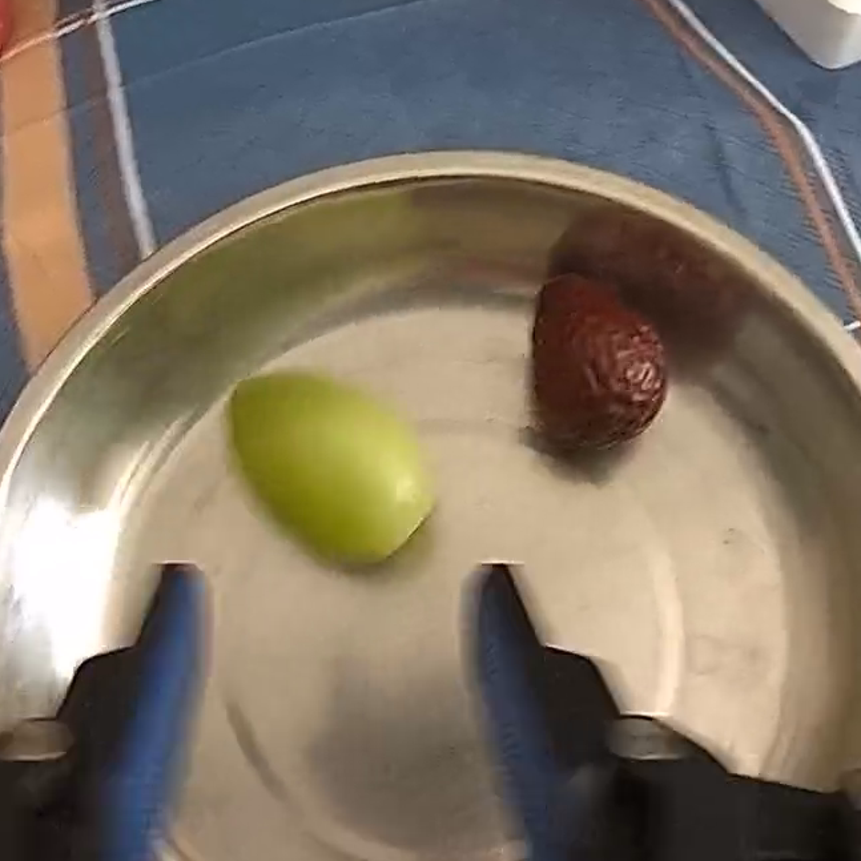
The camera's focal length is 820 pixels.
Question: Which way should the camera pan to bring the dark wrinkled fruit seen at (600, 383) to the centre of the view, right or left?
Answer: Right

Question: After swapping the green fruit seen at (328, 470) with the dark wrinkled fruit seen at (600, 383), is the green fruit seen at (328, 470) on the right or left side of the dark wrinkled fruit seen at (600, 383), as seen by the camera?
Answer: Right

